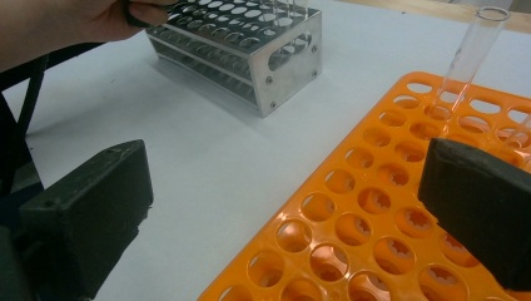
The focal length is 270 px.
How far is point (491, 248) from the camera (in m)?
0.07
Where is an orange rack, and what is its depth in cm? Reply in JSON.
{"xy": [352, 243], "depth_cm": 14.2}
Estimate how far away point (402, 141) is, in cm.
17.7
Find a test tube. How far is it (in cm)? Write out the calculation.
Location: (485, 26)
Endpoints: (455, 56), (477, 68)
Apparent size = √((477 - 455)² + (68 - 56)²) = 25 px
True size ≈ 1.4 cm
Depth = focal length × true size / apparent size = 270 × 1.4 / 25 = 15.1 cm
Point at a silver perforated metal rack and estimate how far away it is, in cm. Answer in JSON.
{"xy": [244, 42], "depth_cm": 25.8}
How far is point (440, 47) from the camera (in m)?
0.33
